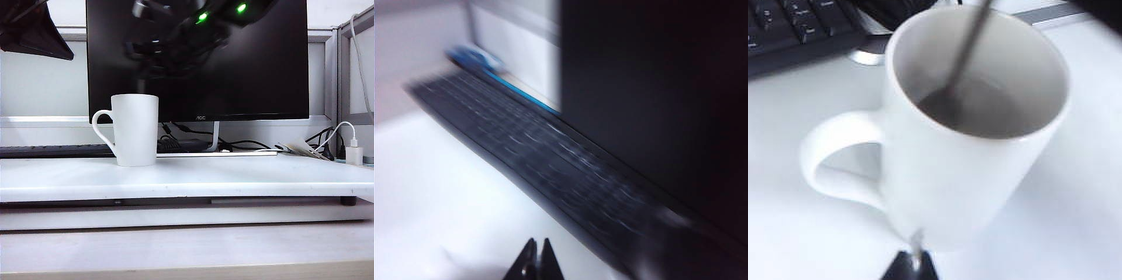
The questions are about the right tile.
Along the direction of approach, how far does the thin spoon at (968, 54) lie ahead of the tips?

About 16.1 centimetres along the axis.

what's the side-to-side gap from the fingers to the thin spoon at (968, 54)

About 1.0 centimetres to the right, I think.

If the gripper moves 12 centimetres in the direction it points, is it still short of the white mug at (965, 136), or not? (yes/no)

no

